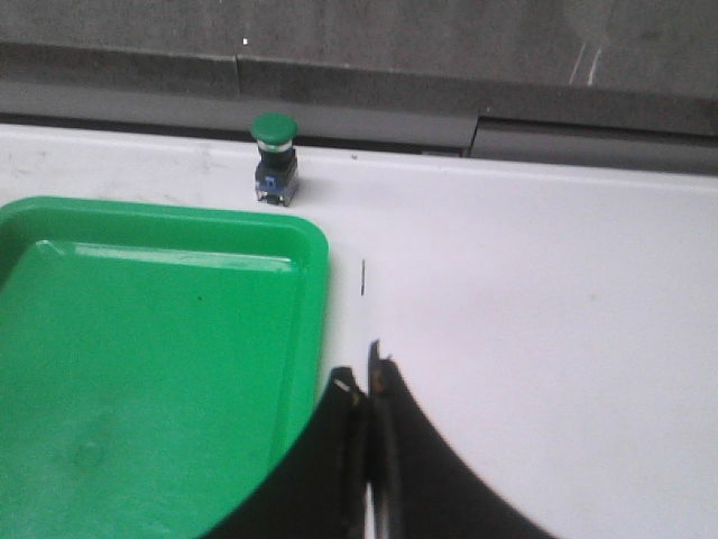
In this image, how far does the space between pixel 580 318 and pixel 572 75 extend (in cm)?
22.1

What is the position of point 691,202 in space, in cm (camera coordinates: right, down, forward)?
(32.7, -5.2, 54.2)

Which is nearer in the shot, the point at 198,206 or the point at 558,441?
the point at 558,441

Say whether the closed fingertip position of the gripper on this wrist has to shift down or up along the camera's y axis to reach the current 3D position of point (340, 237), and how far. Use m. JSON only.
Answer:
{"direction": "up", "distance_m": 0.048}

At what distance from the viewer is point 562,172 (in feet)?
1.837

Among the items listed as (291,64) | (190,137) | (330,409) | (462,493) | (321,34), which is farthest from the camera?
(190,137)

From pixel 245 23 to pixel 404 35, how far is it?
0.151m

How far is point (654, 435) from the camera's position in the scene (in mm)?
373

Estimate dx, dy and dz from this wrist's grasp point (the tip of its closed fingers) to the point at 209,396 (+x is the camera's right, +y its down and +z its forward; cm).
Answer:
(-9.9, 6.1, 24.9)

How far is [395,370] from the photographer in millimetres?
107

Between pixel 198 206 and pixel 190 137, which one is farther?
pixel 190 137

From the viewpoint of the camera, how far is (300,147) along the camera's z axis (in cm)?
55.7

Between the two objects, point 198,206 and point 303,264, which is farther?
point 198,206

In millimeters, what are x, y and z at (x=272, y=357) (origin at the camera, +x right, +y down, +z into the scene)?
(-59, 71, 389)

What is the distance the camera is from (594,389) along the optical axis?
15.50 inches

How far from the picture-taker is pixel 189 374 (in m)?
0.376

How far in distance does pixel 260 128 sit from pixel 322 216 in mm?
93

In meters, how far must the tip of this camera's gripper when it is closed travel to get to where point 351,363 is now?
0.280

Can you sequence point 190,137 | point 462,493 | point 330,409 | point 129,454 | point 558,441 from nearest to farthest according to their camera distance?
point 462,493
point 330,409
point 129,454
point 558,441
point 190,137

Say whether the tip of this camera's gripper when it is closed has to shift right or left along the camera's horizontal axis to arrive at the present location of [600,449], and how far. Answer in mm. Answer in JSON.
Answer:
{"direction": "right", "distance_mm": 157}

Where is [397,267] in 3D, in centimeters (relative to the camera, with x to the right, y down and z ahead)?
(3.5, 0.9, 45.9)

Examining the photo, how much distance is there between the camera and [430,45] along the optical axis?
1.711 ft

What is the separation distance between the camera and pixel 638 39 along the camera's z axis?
0.563 m

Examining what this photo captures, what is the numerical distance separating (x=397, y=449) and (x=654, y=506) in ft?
1.113

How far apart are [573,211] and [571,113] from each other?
8.9cm

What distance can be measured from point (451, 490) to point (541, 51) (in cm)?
53.7

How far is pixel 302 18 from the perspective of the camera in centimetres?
53.9
